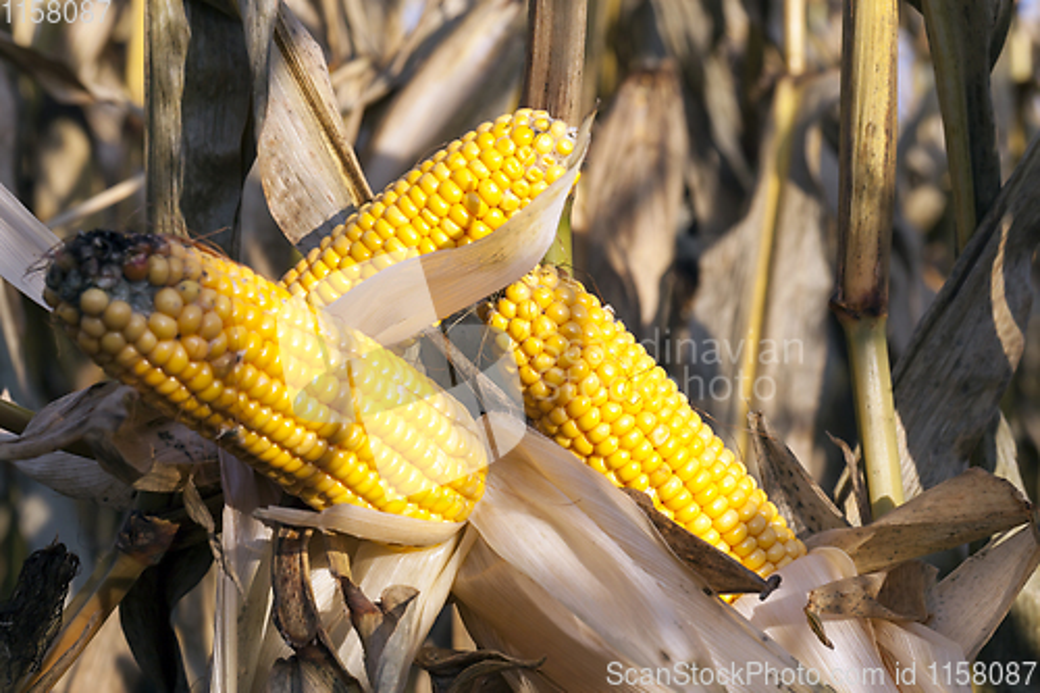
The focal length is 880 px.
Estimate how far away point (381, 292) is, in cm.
32.4
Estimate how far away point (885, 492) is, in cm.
42.9
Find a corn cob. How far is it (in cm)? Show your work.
Pixel: (265, 377)
Edges: (53, 261), (477, 494)
Apparent size = sqrt((477 - 53)**2 + (494 - 261)**2) = 484 px
Physical size ~ 16.2 cm
Distance = focal length * physical size / apparent size = 880 * 16.2 / 484 = 29.5 cm
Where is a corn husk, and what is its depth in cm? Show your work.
Pixel: (593, 581)
Edges: (477, 506), (806, 689)
Apparent size = sqrt((806 - 477)**2 + (689 - 506)**2) = 376 px
Physical size ~ 14.5 cm
Distance = focal length * physical size / apparent size = 880 * 14.5 / 376 = 33.9 cm
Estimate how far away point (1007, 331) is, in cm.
45.9
